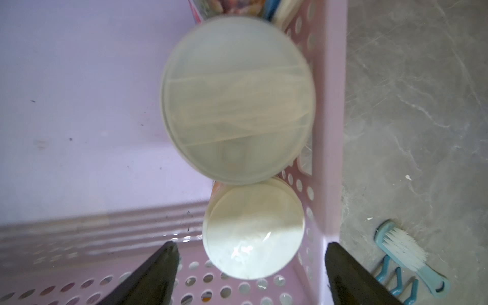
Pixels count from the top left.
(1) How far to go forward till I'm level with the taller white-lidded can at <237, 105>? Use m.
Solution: 0.019 m along the approach axis.
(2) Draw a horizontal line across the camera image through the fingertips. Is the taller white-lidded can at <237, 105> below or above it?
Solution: The taller white-lidded can at <237, 105> appears above the fingertips in the camera image.
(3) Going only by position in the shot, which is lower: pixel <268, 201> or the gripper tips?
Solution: The gripper tips are lower in the shot.
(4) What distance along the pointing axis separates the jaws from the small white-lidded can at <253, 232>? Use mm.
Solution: About 13 mm along the axis.
